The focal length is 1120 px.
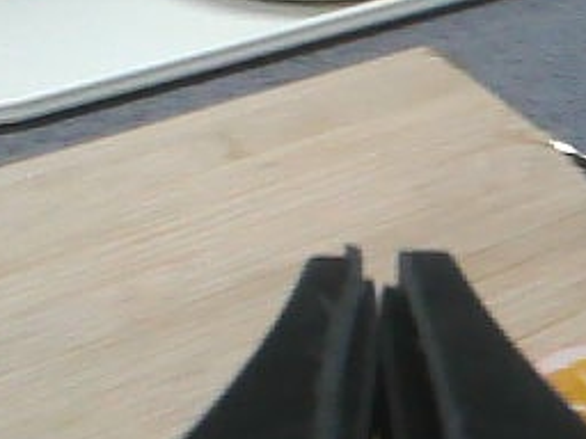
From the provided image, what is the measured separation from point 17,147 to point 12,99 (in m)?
0.02

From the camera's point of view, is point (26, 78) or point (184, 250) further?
point (26, 78)

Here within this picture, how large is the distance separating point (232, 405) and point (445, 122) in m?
0.31

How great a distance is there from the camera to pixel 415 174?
1.202ft

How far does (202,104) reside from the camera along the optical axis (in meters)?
0.44

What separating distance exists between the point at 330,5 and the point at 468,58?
69 millimetres

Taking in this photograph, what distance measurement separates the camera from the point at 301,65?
457 millimetres

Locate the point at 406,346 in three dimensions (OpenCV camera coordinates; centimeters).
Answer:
(1.1, 1.2, 10.9)

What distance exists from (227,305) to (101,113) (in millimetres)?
138

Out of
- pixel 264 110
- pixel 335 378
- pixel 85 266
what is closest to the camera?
pixel 335 378

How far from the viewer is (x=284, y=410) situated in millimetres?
89

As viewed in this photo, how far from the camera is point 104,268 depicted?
0.34m

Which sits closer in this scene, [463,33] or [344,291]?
[344,291]

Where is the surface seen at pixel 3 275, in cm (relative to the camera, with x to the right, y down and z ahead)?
(-8.3, 1.5, 33.6)

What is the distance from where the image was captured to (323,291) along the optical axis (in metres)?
0.12

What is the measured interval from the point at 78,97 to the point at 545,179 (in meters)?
0.18

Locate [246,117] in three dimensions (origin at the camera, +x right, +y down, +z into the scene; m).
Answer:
(-0.017, -0.036, 0.398)

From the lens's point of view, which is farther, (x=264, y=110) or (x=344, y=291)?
(x=264, y=110)

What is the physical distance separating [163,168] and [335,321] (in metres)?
0.27

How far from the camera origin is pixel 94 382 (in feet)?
0.99

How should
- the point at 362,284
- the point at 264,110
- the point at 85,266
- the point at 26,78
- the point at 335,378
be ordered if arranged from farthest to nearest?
the point at 26,78, the point at 264,110, the point at 85,266, the point at 362,284, the point at 335,378

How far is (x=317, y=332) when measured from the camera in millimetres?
105

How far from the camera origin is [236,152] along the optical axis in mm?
381
